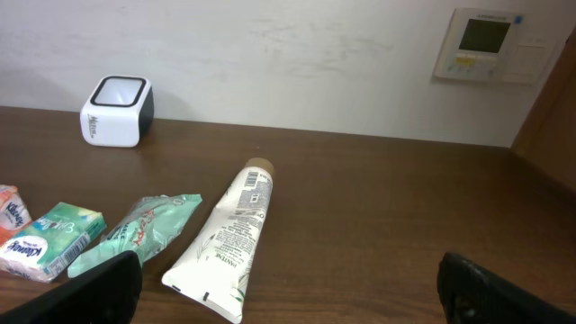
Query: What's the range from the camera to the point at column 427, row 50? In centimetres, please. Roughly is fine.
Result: about 59 cm
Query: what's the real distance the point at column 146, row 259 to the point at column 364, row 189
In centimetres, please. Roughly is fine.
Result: about 32 cm
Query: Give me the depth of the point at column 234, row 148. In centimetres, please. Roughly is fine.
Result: about 54 cm
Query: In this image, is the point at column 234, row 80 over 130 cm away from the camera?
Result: no
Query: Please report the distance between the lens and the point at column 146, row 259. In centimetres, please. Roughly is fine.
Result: about 28 cm
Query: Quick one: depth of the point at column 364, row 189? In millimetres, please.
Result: about 459 mm
